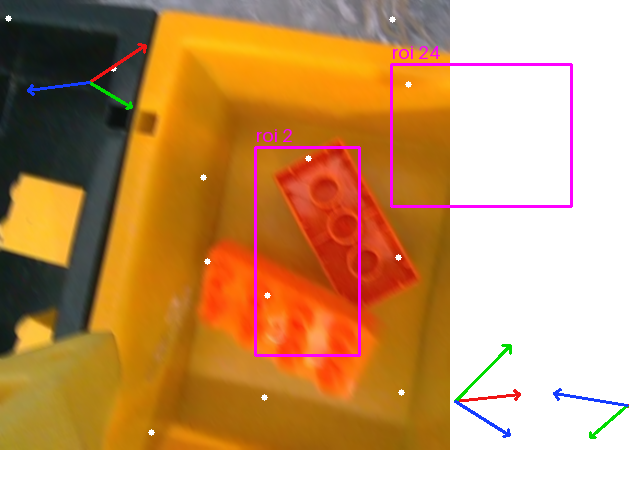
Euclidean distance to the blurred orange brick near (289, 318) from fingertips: 2.1 inches.
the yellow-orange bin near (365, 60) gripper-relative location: Right 0.9 inches, up 2.1 inches, forward 2.1 inches.
